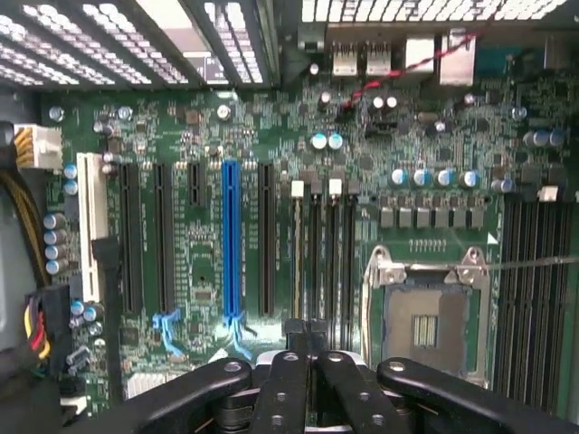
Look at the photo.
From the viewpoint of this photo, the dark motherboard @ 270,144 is 21 centimeters away.
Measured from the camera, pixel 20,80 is 19 centimeters away.
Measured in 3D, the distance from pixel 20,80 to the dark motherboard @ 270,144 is 14 centimeters.
